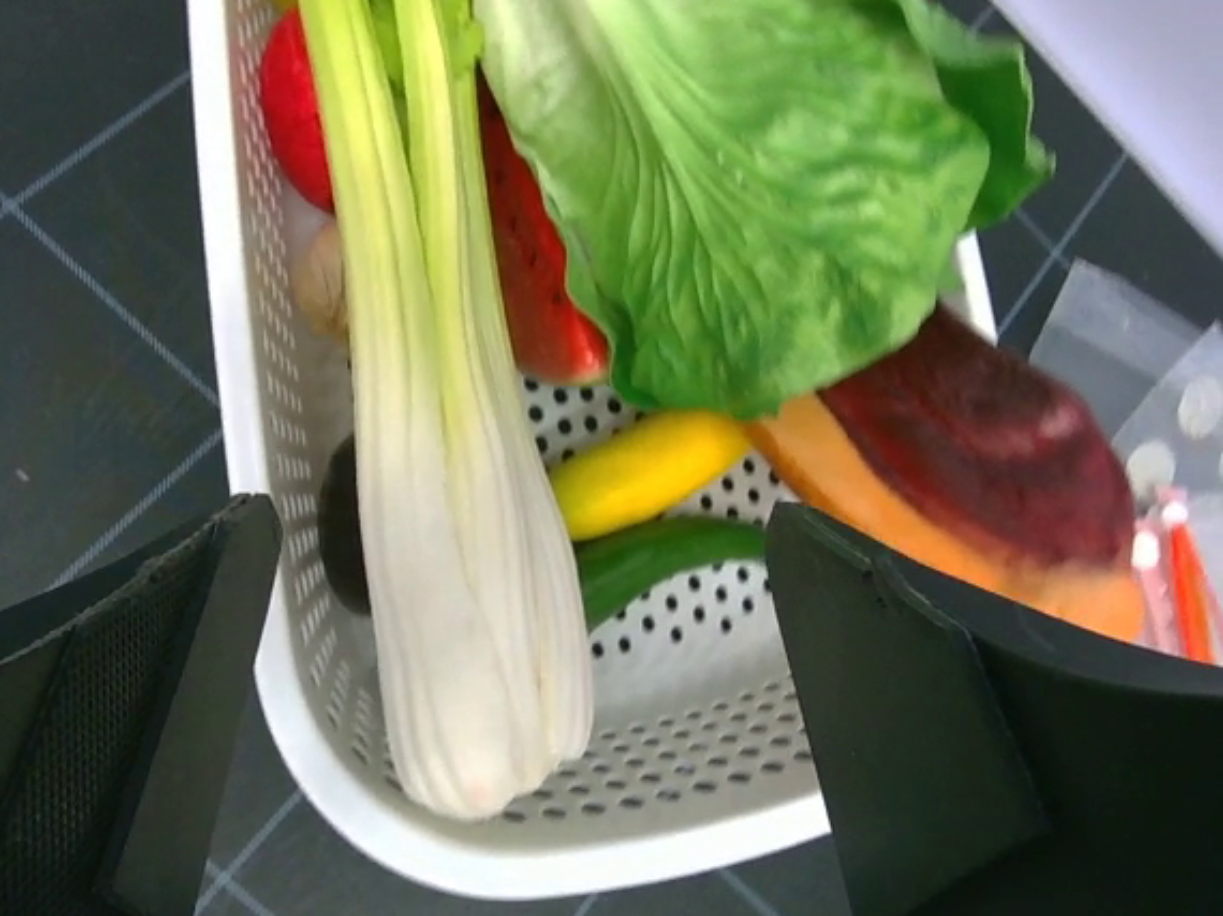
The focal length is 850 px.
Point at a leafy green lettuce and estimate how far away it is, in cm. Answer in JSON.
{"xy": [764, 140], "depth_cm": 19.9}
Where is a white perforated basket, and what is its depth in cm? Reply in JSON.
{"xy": [694, 779], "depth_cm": 24.9}
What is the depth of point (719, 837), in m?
0.221
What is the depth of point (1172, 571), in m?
0.370
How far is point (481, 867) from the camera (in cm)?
20.4
